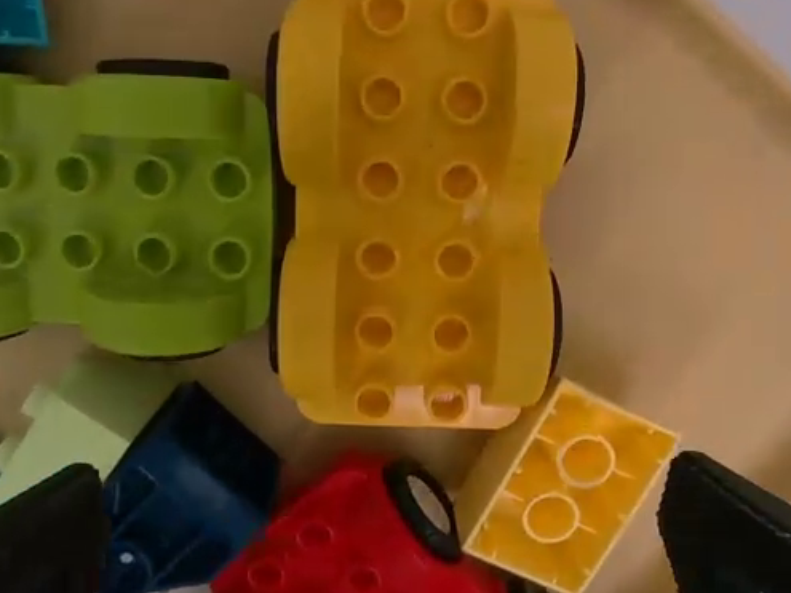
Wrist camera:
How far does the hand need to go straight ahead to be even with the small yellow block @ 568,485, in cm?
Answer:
3.7 cm or so.
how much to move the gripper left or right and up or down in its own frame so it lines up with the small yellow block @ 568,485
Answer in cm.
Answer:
Move 4.3 cm right and 3.6 cm down.
